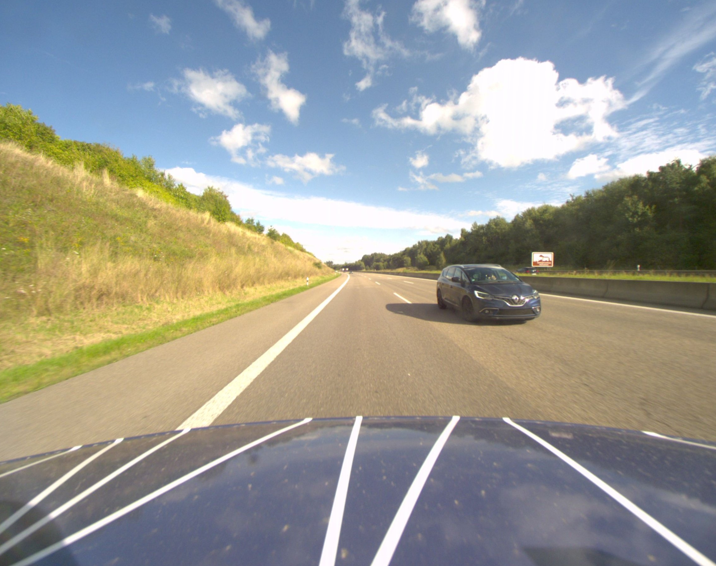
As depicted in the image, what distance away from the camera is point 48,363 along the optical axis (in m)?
6.24

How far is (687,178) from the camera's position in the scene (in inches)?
1713

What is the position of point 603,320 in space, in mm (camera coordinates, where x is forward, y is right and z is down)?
(8276, 7089, 1074)

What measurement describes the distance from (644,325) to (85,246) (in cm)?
1979

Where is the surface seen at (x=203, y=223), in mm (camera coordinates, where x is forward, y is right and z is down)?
(32189, -17385, -6748)

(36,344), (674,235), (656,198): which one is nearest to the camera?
(36,344)

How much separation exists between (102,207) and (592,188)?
79466mm

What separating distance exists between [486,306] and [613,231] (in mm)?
57296

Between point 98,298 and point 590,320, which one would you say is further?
point 98,298

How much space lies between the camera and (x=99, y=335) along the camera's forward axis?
828 centimetres

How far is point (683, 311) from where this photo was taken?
928cm

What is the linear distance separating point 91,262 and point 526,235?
8643 centimetres

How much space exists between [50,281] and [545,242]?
8760 centimetres

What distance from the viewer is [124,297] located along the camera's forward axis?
10.1 meters

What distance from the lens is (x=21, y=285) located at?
26.0 feet

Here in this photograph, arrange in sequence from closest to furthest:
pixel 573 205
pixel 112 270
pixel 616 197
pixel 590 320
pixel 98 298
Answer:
pixel 590 320 < pixel 98 298 < pixel 112 270 < pixel 616 197 < pixel 573 205

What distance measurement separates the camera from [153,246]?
694 inches

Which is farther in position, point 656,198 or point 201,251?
point 656,198

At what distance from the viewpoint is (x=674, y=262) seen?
38612 millimetres

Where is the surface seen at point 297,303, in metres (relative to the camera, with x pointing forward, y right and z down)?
(15.02, -3.16, 1.06)

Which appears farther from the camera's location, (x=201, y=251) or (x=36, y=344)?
(x=201, y=251)

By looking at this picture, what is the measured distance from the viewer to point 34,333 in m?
7.12

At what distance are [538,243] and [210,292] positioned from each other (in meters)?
78.7
